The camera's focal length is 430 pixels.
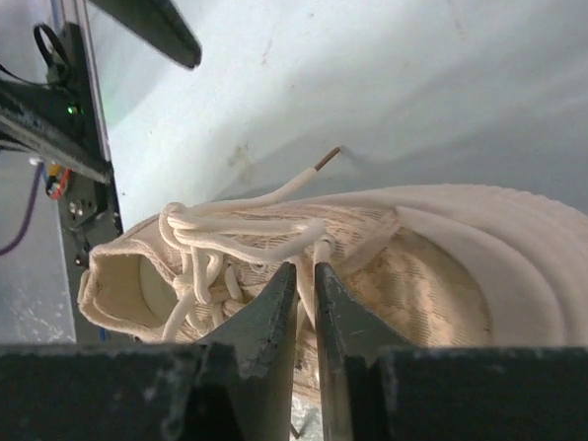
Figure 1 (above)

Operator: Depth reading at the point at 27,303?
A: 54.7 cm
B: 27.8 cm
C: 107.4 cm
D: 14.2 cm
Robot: A: 54.7 cm
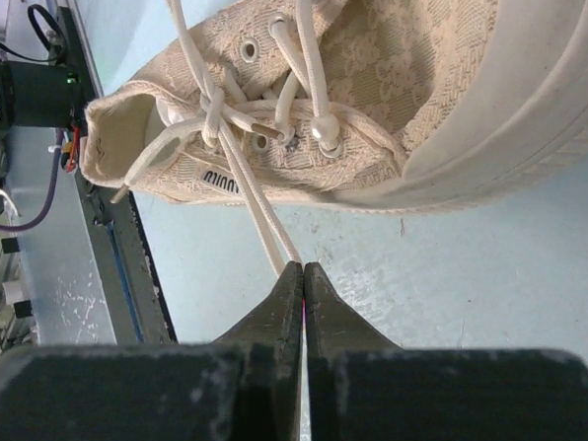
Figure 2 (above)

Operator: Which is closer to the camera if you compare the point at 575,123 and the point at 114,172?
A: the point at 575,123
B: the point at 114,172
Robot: A: the point at 575,123
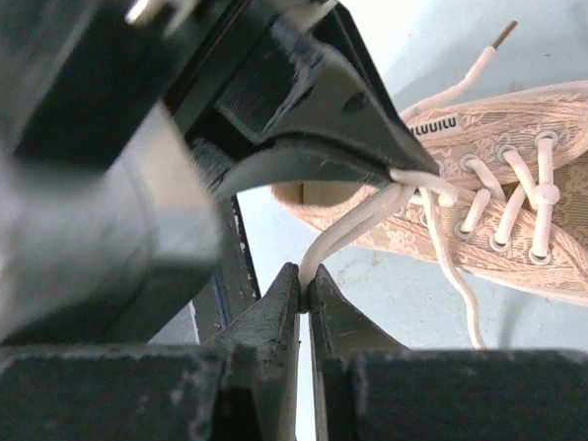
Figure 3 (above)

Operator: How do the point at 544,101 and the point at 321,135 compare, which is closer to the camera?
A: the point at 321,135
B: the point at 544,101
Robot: A: the point at 321,135
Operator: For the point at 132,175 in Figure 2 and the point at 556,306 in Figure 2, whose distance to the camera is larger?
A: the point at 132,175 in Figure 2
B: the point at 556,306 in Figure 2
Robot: A: the point at 132,175 in Figure 2
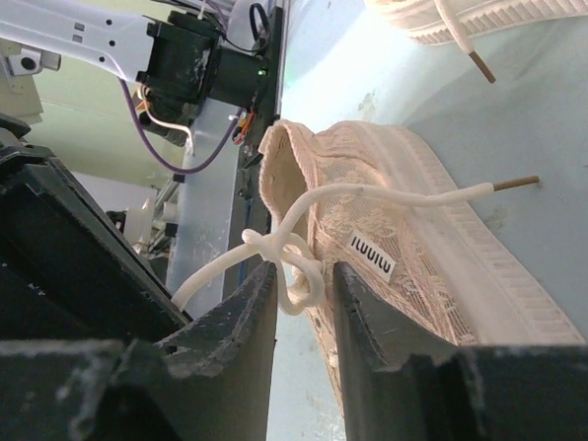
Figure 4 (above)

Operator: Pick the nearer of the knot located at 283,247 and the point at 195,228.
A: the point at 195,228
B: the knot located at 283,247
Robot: B: the knot located at 283,247
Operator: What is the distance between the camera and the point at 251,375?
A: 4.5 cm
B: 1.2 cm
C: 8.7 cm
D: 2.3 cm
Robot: C: 8.7 cm
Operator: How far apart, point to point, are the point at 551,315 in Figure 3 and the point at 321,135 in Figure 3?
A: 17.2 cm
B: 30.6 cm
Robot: A: 17.2 cm
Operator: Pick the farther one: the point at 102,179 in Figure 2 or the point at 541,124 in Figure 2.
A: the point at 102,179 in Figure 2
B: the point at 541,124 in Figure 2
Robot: A: the point at 102,179 in Figure 2
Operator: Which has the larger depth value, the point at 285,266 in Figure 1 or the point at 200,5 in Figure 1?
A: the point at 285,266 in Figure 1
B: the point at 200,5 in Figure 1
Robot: B: the point at 200,5 in Figure 1
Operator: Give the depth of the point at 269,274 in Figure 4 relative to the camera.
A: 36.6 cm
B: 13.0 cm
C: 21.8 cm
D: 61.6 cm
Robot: B: 13.0 cm
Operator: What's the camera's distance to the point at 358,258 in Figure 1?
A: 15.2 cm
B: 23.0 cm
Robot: A: 15.2 cm
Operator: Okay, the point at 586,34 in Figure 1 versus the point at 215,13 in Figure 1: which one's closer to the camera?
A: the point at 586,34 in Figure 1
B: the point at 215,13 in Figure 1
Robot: A: the point at 586,34 in Figure 1
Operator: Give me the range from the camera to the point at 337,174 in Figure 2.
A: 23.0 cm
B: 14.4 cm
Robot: B: 14.4 cm
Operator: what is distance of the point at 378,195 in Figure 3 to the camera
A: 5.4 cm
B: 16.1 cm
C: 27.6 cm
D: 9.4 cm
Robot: B: 16.1 cm
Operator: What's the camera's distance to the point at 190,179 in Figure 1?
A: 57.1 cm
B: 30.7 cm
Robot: B: 30.7 cm
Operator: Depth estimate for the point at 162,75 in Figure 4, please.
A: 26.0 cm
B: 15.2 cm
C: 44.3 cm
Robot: C: 44.3 cm
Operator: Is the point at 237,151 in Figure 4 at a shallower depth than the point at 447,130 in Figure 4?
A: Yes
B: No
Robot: B: No
